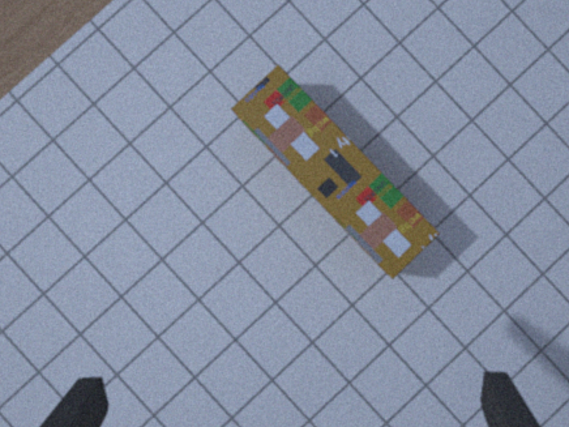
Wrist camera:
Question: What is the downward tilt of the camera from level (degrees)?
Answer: Roughly 86 degrees.

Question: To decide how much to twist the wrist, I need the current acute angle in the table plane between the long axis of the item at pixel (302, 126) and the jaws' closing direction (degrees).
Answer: Roughly 47 degrees.

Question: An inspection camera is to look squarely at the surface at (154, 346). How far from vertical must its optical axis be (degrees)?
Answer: Roughly 0 degrees.

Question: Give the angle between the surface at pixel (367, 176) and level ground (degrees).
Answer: Roughly 0 degrees.

